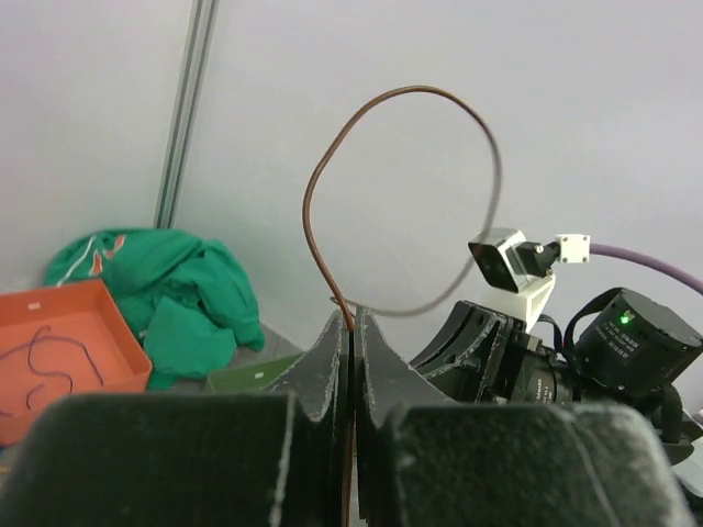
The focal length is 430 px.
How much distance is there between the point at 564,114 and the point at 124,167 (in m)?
0.73

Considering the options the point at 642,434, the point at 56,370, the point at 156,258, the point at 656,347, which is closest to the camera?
the point at 642,434

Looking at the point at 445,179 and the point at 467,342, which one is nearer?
the point at 467,342

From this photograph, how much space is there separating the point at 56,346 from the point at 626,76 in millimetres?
878

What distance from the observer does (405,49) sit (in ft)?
2.09

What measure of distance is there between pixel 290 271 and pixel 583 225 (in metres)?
0.52

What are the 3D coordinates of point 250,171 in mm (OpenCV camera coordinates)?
(-202, -177, 815)

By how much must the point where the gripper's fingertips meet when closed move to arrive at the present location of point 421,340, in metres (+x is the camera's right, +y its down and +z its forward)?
(0.118, 0.120, 0.642)

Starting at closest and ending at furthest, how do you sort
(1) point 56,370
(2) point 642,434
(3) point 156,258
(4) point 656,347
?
(2) point 642,434
(4) point 656,347
(1) point 56,370
(3) point 156,258

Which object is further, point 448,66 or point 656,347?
point 448,66

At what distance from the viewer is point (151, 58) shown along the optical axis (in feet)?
2.29

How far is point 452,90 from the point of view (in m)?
0.63

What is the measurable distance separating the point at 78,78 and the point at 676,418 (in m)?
0.80

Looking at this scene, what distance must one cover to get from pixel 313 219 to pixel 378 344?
704 millimetres

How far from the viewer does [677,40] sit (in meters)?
0.51

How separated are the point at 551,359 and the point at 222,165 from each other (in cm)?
71.9

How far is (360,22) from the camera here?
0.65 meters

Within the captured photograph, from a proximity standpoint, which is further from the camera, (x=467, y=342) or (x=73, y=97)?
(x=73, y=97)

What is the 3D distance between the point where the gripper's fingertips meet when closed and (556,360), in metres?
0.22

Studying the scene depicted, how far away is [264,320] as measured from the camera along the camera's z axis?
924 millimetres

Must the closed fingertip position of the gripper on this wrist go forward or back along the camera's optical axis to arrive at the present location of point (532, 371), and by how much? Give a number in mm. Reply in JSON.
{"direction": "forward", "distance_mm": 136}

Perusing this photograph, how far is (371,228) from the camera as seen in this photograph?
0.76 metres

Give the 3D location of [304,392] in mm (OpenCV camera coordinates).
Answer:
(-9, 22, 76)

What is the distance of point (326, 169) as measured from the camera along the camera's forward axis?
0.75 metres

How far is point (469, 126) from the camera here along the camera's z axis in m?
0.64

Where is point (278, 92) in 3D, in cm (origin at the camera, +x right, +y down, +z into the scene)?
(-13.7, -29.8, 74.0)

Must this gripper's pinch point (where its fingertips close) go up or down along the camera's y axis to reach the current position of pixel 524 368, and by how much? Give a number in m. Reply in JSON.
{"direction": "down", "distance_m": 0.049}
